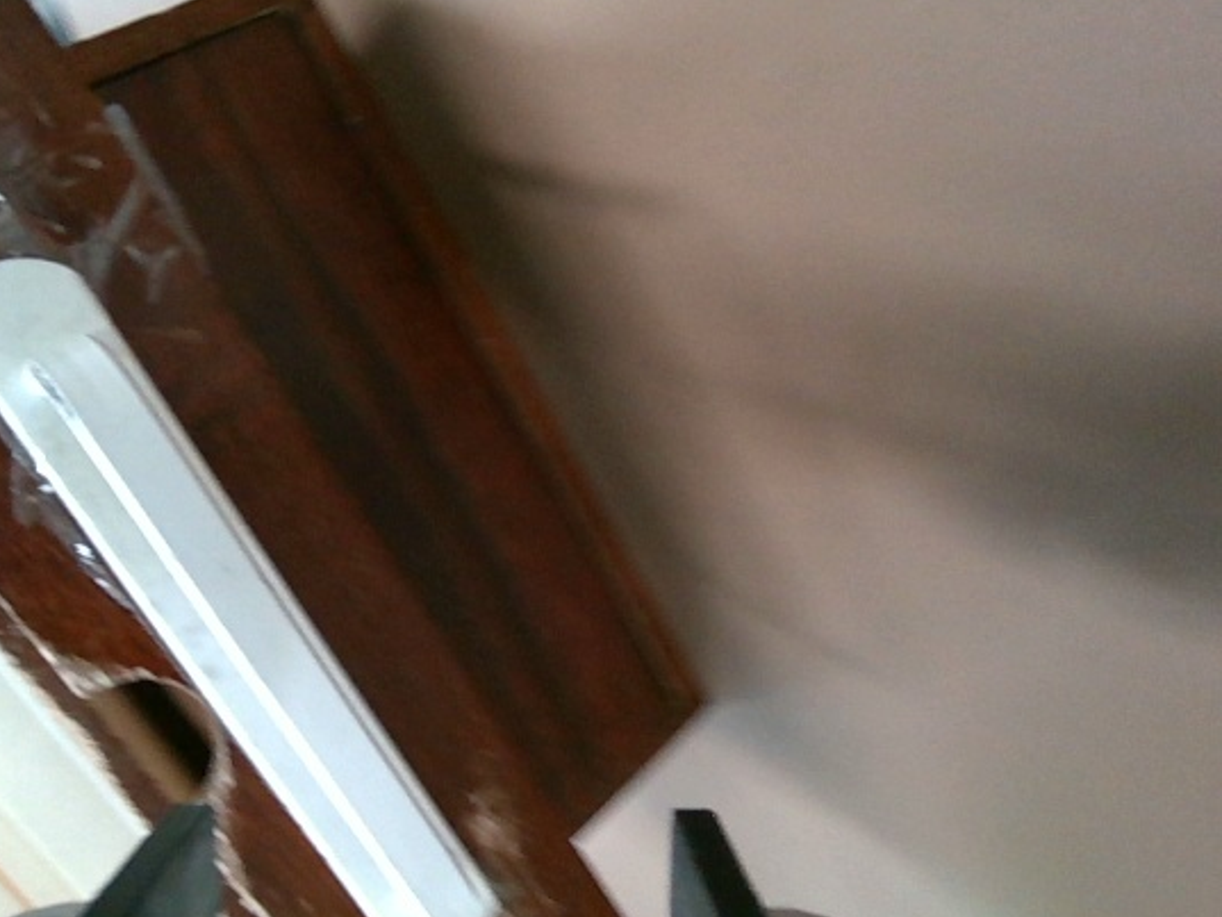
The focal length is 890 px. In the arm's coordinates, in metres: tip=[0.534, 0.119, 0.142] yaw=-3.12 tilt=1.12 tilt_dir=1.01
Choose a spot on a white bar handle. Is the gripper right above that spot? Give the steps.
White bar handle: at (221, 613)
Going straight down, the gripper lands at: (912, 353)
Gap right in the picture ~ -0.071 m
Gap up in the picture ~ -0.025 m
Picture right, in the arm's axes = (cos(yaw), sin(yaw)) = (cos(-3.12), sin(-3.12)) = (-1.000, -0.022)
Picture up, in the arm's axes = (-sin(yaw), cos(yaw)) = (0.022, -1.000)
Move = gap right * picture right + gap up * picture up = -0.071 * (-1.000, -0.022) + (-0.025) * (0.022, -1.000) = (0.070, 0.027) m
New position = tip + move = (0.534, 0.119) + (0.070, 0.027) = (0.604, 0.146) m
Distance to move = sqrt(0.070**2 + 0.027**2) = 0.075 m
Lined up (within 0.02 m)? 0.075 >= 0.02, so no
